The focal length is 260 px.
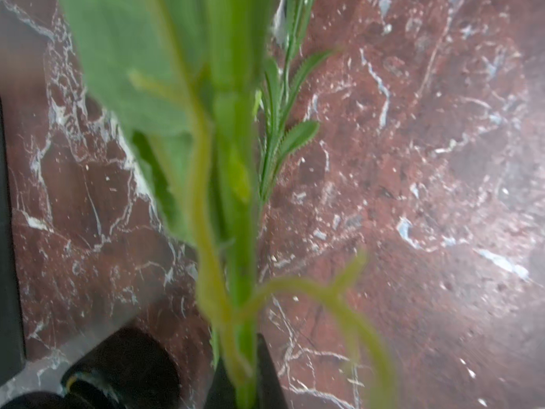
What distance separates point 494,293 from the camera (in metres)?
0.140

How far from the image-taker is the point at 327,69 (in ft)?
0.460

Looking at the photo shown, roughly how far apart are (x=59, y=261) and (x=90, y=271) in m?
0.048

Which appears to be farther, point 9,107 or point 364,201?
point 9,107

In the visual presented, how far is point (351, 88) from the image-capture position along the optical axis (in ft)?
0.456

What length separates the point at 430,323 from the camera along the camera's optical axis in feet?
0.499

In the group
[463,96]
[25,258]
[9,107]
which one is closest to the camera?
[463,96]

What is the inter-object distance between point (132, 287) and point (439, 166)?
0.788 ft

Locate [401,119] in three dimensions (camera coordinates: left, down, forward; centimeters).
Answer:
(-6.2, -3.9, 13.5)

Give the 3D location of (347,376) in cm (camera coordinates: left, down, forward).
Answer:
(-4.6, 10.0, 17.4)

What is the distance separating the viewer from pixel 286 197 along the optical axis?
0.162 m

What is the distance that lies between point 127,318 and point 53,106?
0.193 m

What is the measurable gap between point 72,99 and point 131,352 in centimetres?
20.6

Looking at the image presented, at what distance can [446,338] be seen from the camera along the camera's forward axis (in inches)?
5.94

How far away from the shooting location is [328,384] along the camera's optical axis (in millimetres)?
180

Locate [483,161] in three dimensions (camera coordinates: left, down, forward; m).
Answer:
(-0.094, -0.019, 0.130)

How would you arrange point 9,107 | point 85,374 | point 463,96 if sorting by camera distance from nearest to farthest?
point 463,96 < point 85,374 < point 9,107

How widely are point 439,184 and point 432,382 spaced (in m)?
0.103

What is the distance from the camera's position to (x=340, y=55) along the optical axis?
137 mm

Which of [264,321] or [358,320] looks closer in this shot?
[358,320]

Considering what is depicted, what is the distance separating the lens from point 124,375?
19.5cm

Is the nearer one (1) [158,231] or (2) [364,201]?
(2) [364,201]

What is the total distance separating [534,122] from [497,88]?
19 mm
